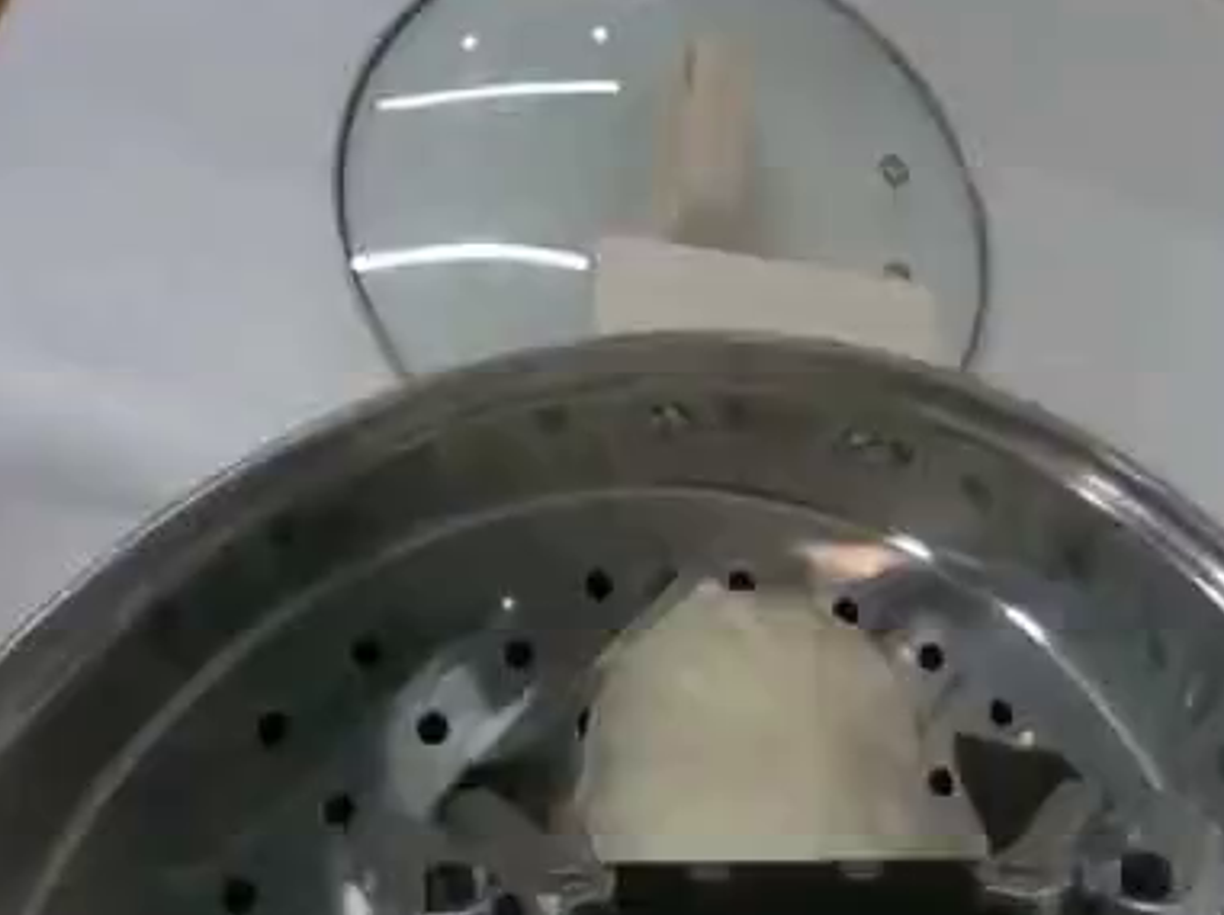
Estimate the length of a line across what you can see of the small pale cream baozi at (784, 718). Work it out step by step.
Real size ~ 6.6 cm
Edges: (588, 721), (919, 717)
Size in the image = sqrt((919 - 588)**2 + (721 - 717)**2) = 331 px
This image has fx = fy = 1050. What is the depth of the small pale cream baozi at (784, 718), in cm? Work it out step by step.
Distance from the camera = focal length * real size / size in the image = 1050 * 6.6 / 331 = 20.9 cm
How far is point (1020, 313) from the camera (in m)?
0.48
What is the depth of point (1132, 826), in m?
0.14
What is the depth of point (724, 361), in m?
0.19
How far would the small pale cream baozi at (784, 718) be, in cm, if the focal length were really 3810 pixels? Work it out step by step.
Distance from the camera = focal length * real size / size in the image = 3810 * 6.6 / 331 = 76.0 cm
